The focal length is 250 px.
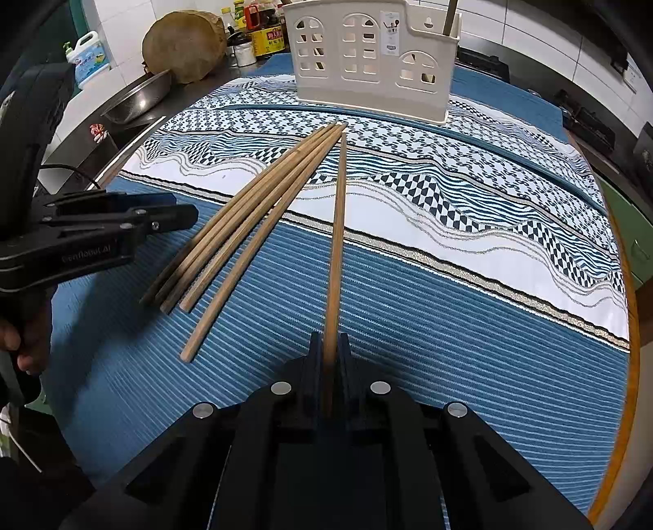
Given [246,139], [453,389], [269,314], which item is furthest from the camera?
[246,139]

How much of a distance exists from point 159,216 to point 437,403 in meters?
0.191

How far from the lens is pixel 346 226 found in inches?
6.53

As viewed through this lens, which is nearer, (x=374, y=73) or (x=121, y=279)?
(x=121, y=279)

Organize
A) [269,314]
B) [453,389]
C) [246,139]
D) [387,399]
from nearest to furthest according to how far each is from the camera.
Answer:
1. [387,399]
2. [453,389]
3. [269,314]
4. [246,139]

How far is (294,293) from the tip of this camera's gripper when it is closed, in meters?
0.038

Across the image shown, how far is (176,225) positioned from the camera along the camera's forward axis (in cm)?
14.4

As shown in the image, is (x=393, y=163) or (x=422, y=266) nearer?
(x=422, y=266)

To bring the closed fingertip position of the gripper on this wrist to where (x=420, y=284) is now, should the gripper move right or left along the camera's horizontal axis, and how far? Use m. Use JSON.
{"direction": "right", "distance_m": 0.055}

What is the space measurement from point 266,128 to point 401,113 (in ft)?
0.505

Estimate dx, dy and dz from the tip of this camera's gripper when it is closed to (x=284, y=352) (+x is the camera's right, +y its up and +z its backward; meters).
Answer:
(-0.023, -0.004, -0.002)

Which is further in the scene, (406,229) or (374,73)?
(374,73)

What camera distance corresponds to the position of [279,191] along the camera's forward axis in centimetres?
18.3

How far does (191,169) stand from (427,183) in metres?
0.234

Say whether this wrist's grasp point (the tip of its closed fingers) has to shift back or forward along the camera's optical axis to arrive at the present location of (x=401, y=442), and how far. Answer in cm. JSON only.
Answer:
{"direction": "back", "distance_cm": 7.6}

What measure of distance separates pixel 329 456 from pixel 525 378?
0.120 meters

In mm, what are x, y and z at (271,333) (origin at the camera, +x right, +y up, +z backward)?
(-31, -31, -137)

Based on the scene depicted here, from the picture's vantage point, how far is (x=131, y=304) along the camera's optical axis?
15.5 centimetres

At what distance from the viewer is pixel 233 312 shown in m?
0.145

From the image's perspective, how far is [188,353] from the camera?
131mm

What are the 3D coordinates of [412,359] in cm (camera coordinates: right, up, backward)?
(4.6, -4.3, -12.2)

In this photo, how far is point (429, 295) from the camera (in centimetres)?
13.8

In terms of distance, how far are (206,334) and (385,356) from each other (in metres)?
0.105

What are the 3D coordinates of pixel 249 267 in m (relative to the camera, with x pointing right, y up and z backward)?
(-0.049, 0.007, -0.159)

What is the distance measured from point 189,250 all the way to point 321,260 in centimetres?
10.0

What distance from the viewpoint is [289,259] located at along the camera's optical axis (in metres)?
0.158

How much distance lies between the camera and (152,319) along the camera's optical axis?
14.8cm
